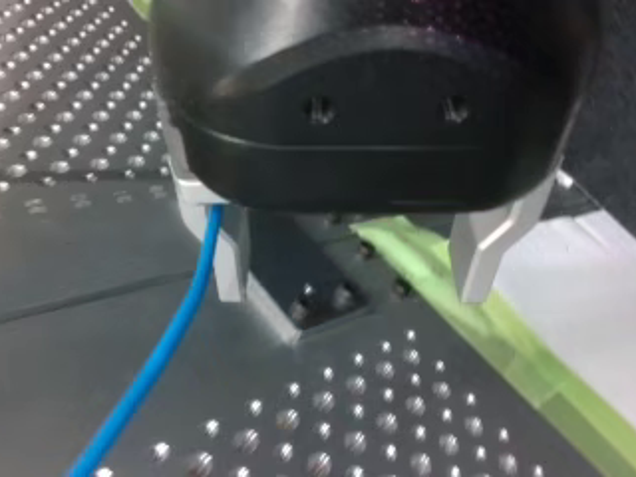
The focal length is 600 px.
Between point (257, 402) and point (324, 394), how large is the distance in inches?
1.19

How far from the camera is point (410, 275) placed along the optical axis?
0.331 meters

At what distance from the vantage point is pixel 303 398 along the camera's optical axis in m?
0.236

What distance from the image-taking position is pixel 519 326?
33.6cm

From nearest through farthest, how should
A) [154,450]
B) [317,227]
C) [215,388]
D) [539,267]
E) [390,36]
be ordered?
[390,36] < [154,450] < [215,388] < [317,227] < [539,267]

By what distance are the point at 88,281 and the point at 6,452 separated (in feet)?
0.256

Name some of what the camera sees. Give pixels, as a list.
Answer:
- blue cable (161, 358)

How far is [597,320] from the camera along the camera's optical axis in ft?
1.250

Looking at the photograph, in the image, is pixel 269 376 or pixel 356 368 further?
pixel 356 368

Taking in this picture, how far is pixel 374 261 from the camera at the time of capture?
330mm

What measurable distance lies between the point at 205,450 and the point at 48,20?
0.312 metres

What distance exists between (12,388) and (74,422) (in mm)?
23

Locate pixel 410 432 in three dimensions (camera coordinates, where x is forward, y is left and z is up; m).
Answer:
(0.245, -0.038, -0.079)

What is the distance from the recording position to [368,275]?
31.8 centimetres

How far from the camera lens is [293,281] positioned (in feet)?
0.929

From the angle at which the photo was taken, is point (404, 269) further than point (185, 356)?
Yes

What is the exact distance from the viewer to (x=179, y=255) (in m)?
0.272

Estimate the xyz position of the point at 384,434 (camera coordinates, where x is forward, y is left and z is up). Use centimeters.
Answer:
(23.9, -2.6, -7.8)
